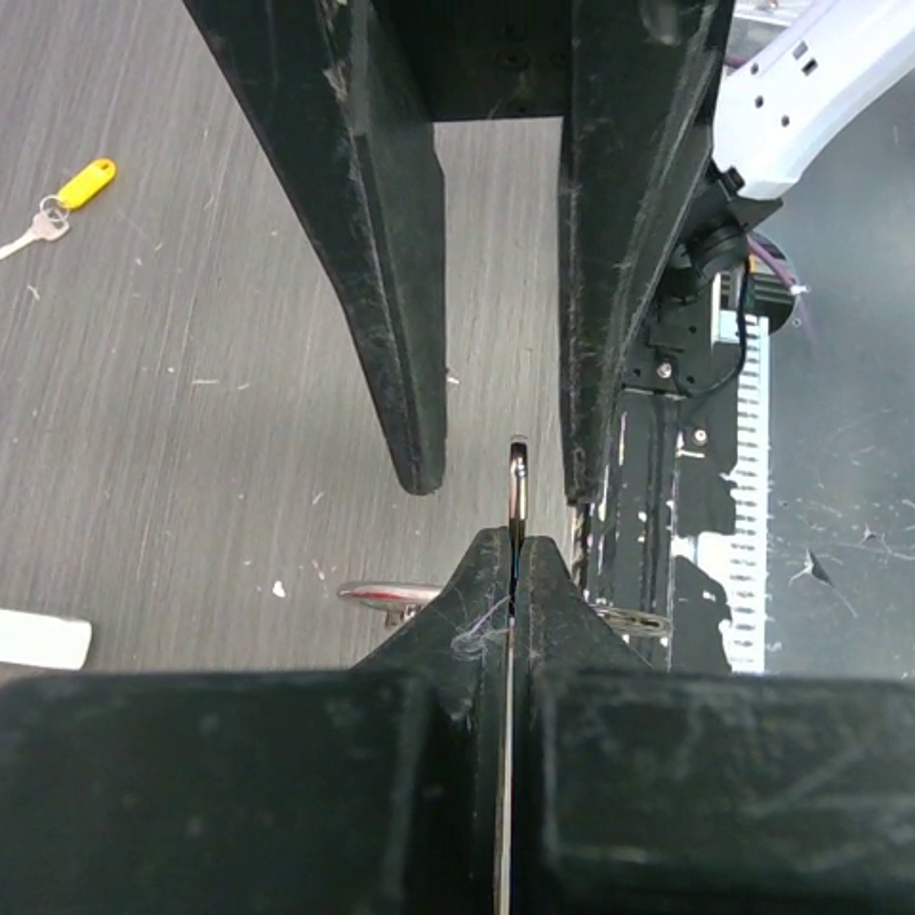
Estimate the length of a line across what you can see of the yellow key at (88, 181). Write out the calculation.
True size ≈ 4.8 cm
Opposite edges: (62, 205), (111, 161)
Size in pixels = √((111 − 62)² + (205 − 161)²) = 66 px
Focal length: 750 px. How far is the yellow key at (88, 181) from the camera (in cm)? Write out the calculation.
Distance = focal length × true size ÷ size in pixels = 750 × 4.8 ÷ 66 = 54.5 cm
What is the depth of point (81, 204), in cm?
53.1
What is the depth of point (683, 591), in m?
0.512
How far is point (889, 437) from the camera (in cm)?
55.8
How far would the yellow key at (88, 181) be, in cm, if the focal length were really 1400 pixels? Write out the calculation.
Distance = focal length × true size ÷ size in pixels = 1400 × 4.8 ÷ 66 = 101.8 cm
